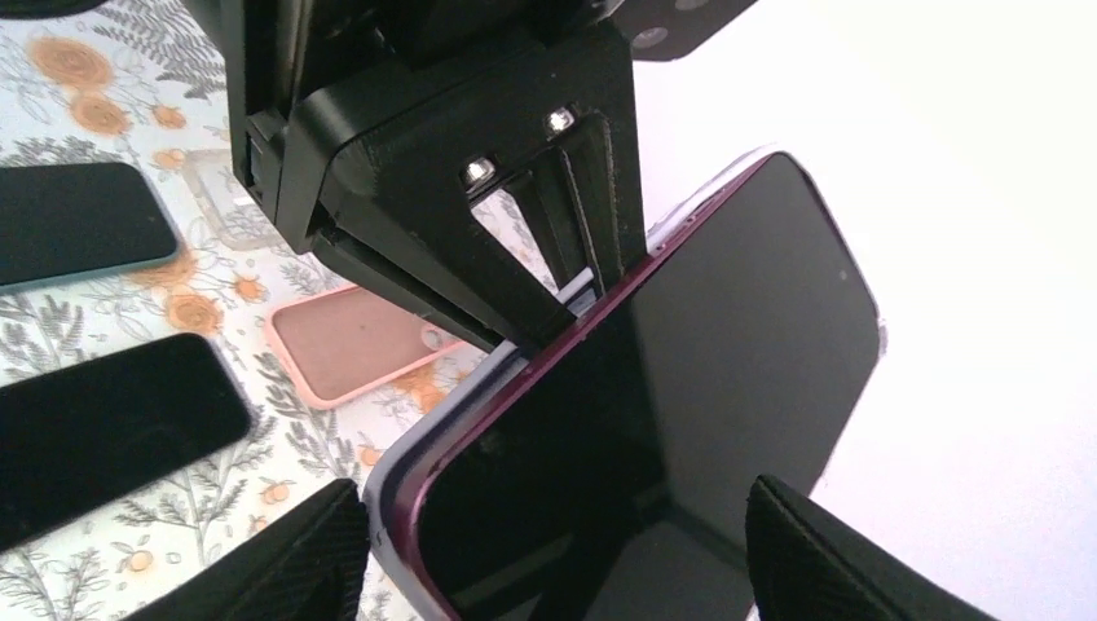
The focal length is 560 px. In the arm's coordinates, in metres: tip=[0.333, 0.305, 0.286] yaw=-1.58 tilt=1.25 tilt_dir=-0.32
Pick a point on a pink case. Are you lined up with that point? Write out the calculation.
Pink case: pixel (344, 335)
Where the gripper would land if it went straight down: (562, 513)
Error right in the image: about 0.024 m, ignoring height (the point only appears left of the landing spot because of the viewpoint)
Error up in the image: about 0.200 m
Image right, in the arm's axes = (cos(yaw), sin(yaw)) = (cos(-1.58), sin(-1.58)) = (-0.009, -1.000)
Image up, in the arm's axes = (-sin(yaw), cos(yaw)) = (1.000, -0.009)
Move = error right * image right + error up * image up = 0.024 * (-0.009, -1.000) + 0.200 * (1.000, -0.009) = (0.200, -0.026) m
Goal = tip + move = (0.333, 0.305) + (0.200, -0.026) = (0.533, 0.279) m
Distance to move = sqrt(0.200^2 + (-0.026)^2) = 0.202 m
Lined up (within 0.02 m)? 0.202 >= 0.02, so no
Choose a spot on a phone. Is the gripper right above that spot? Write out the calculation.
Phone: pixel (115, 419)
Where the gripper would land if it went straight down: (562, 513)
Error right in the image: about -0.072 m
Error up in the image: about 0.099 m
Image right, in the arm's axes = (cos(yaw), sin(yaw)) = (cos(-1.58), sin(-1.58)) = (-0.009, -1.000)
Image up, in the arm's axes = (-sin(yaw), cos(yaw)) = (1.000, -0.009)
Move = error right * image right + error up * image up = -0.072 * (-0.009, -1.000) + 0.099 * (1.000, -0.009) = (0.100, 0.071) m
Goal = tip + move = (0.333, 0.305) + (0.100, 0.071) = (0.433, 0.376) m
Distance to move = sqrt(0.100^2 + 0.071^2) = 0.123 m
Lined up (within 0.02 m)? 0.123 >= 0.02, so no
